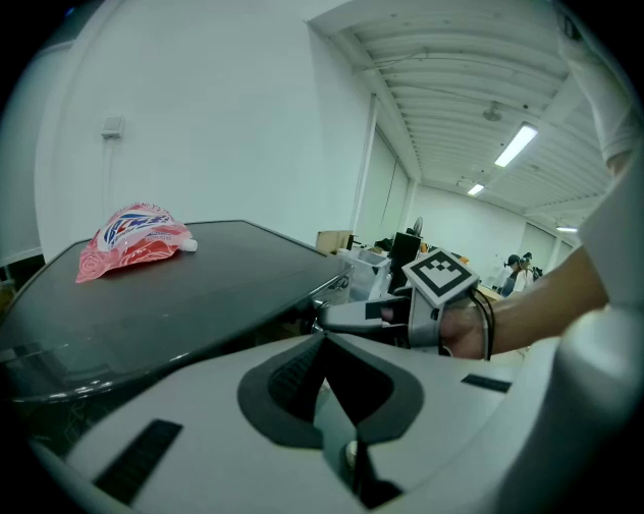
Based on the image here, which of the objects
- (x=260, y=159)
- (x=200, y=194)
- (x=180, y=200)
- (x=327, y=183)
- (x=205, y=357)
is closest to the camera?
(x=205, y=357)

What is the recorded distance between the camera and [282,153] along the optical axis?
829 mm

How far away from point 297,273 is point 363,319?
0.364 feet

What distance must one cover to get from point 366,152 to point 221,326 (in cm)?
196.7

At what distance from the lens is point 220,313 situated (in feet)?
0.39

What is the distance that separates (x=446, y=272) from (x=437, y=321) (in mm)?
57

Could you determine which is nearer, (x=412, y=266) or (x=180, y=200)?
(x=412, y=266)

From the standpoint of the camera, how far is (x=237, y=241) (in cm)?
30.9

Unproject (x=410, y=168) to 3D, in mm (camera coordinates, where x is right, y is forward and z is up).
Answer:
(2234, 3266, 2248)

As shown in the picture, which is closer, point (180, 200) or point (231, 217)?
point (180, 200)

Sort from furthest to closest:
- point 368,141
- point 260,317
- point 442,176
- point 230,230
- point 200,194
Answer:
point 442,176
point 368,141
point 200,194
point 230,230
point 260,317

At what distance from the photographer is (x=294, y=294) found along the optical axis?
16.9cm

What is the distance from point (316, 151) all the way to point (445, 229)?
5.02m

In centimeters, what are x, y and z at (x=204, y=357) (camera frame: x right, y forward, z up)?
(-8.4, 8.1, -7.2)

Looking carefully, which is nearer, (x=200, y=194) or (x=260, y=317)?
(x=260, y=317)

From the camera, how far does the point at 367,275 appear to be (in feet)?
4.57

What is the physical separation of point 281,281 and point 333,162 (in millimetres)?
1337

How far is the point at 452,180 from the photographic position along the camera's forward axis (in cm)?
338.4

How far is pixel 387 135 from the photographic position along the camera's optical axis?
2.08 m

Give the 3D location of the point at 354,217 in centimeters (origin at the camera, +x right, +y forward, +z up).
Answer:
(38.0, 176.3, 47.2)

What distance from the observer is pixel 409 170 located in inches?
134.00

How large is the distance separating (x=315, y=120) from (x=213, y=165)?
791 mm

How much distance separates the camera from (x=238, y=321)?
0.12 meters
